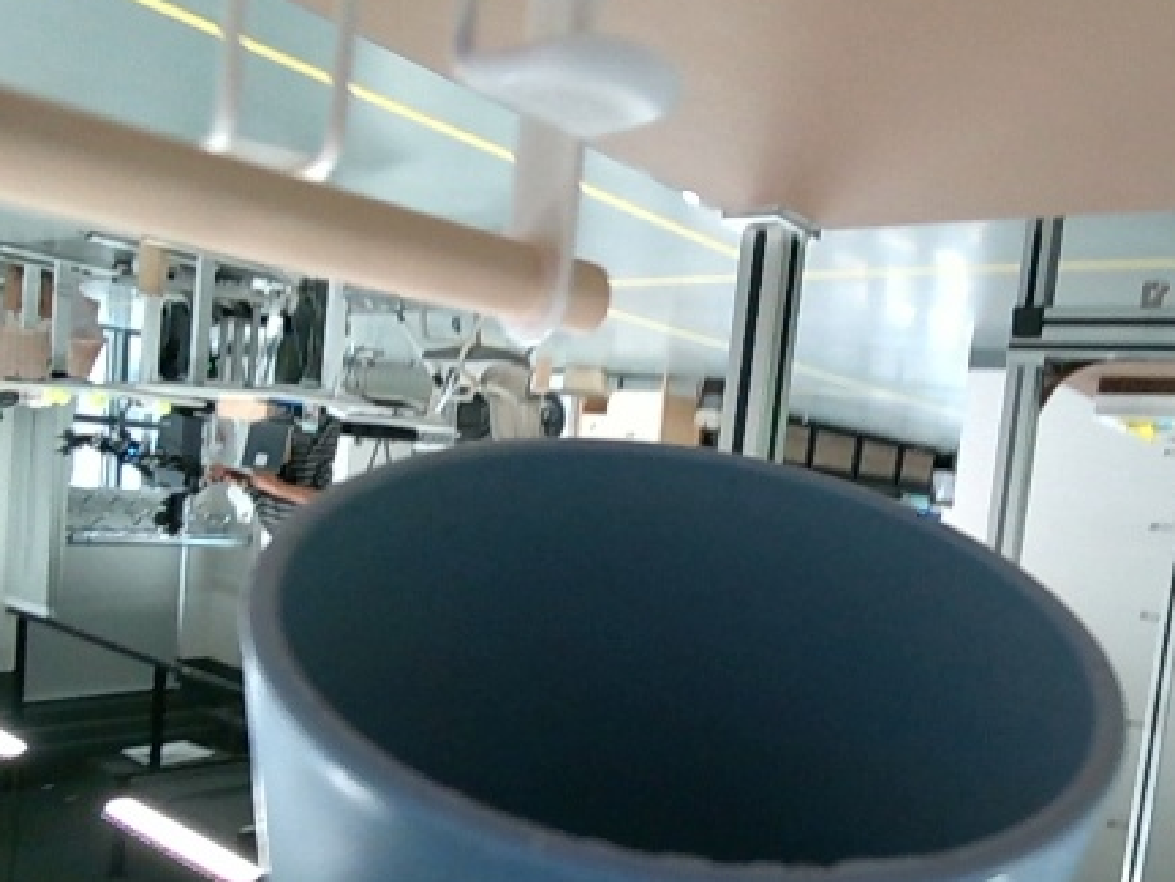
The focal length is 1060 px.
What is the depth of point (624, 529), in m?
0.151
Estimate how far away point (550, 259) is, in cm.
18.5
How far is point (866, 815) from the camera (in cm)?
16.5
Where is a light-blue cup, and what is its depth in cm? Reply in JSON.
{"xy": [684, 774], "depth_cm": 18.5}
